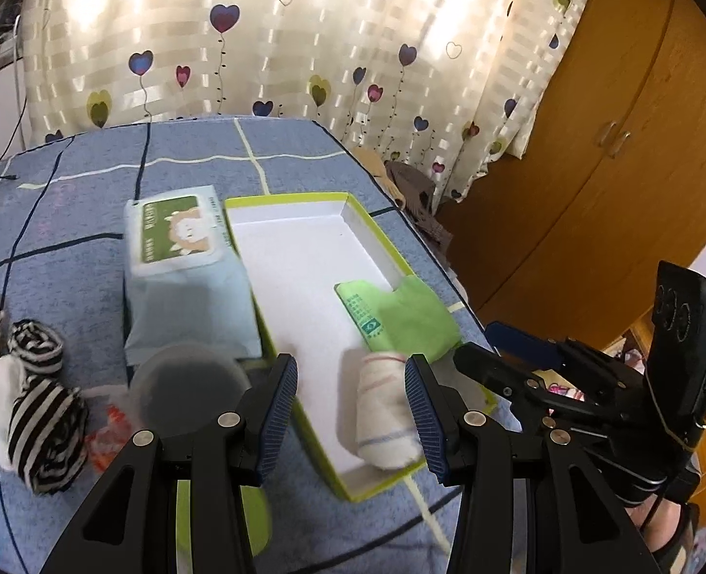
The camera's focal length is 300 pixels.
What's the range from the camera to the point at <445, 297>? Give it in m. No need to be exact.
0.32 m

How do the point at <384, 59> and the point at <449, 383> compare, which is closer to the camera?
The point at <449, 383>

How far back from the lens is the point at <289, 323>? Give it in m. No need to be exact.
0.24 m

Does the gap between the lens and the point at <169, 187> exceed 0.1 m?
Yes

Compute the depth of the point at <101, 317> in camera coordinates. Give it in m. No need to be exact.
0.18 m

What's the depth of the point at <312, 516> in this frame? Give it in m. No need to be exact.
0.15 m

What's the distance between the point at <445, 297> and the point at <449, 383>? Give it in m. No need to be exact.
0.11 m

